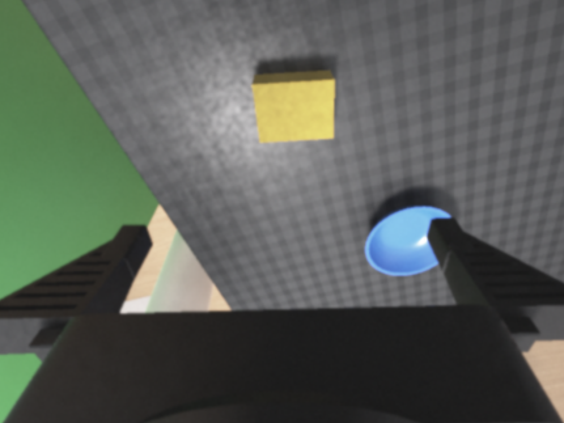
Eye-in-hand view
* **point-to-point distance the bowl located at <403, 241>–the block located at <293, 106>:** 202 mm
* **d(the surface at <272, 43>, the surface at <378, 176>):** 150 mm
* **further back: the block located at <293, 106> or the bowl located at <403, 241>:** the bowl
* **the surface at <378, 176> z distance from camera:** 312 mm
* **closest between the surface at <272, 43> and the surface at <550, 269>:** the surface at <272, 43>
* **est. distance the surface at <203, 128> to the surface at <463, 41>:** 215 mm
* **the surface at <463, 41> z-depth:** 242 mm
* **depth reading for the surface at <347, 96>:** 267 mm
